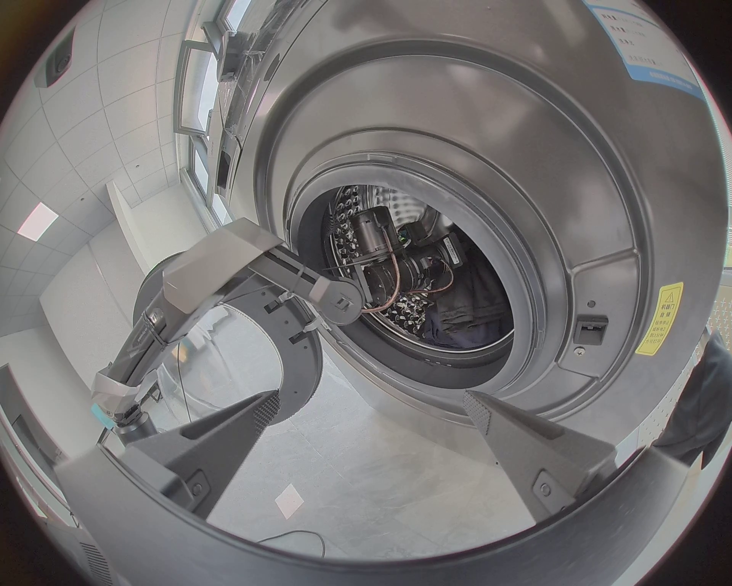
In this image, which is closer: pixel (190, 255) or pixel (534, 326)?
pixel (534, 326)

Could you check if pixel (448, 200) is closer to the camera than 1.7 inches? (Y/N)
N

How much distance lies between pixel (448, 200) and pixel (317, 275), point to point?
6.4 inches

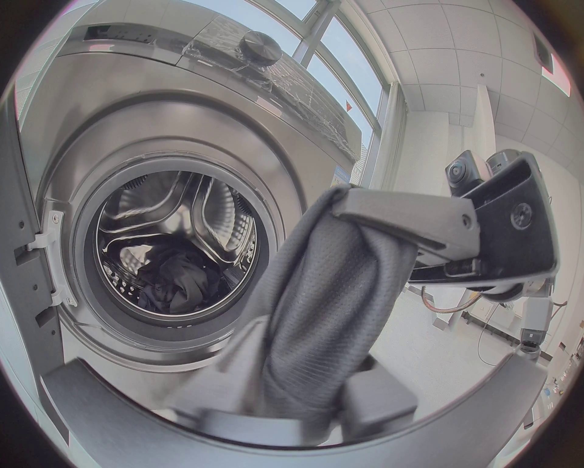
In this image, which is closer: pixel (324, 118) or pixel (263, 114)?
pixel (263, 114)

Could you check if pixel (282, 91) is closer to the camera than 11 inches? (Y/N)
Y

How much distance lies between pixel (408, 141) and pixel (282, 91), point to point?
110.6 inches

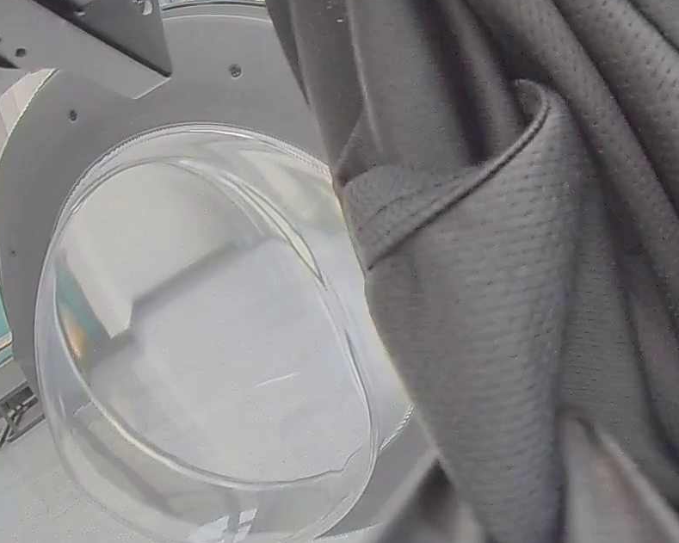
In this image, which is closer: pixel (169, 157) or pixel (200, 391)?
pixel (169, 157)

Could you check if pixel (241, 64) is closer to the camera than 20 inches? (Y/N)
Y

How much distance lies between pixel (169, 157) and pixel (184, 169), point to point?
0.5 inches

